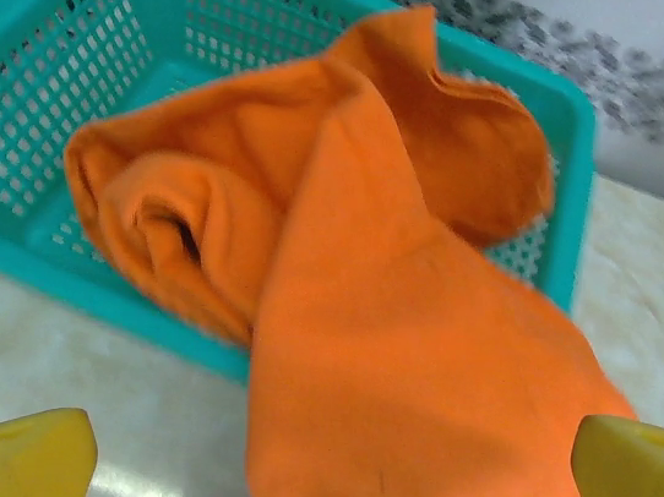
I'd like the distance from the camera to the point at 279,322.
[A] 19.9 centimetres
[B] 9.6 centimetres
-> A
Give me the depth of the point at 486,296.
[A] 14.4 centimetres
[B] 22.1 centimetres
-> B
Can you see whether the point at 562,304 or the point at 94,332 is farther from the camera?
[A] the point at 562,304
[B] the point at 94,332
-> B
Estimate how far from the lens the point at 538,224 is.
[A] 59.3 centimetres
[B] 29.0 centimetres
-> B
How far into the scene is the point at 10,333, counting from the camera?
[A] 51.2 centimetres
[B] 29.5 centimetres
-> B
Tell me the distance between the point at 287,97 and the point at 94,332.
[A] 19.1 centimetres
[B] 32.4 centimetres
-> A
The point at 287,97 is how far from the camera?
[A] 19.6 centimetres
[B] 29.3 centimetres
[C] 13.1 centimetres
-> B
